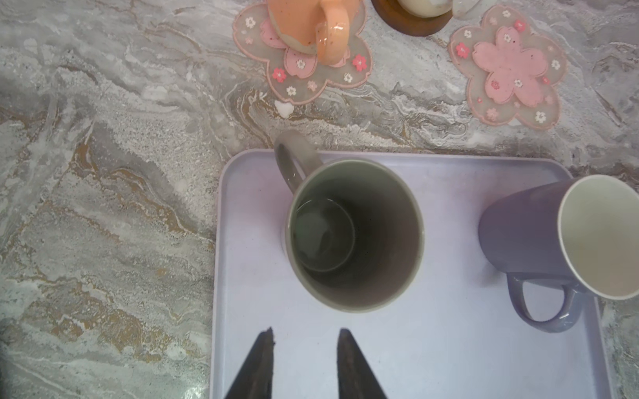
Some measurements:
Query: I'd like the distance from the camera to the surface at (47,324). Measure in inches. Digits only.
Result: 8.4
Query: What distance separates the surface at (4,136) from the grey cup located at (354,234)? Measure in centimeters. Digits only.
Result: 33.4
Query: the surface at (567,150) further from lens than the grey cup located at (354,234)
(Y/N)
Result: Y
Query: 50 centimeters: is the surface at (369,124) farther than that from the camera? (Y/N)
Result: N
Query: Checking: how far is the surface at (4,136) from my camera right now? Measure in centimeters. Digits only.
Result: 22.4
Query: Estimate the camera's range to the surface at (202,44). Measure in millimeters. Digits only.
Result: 268
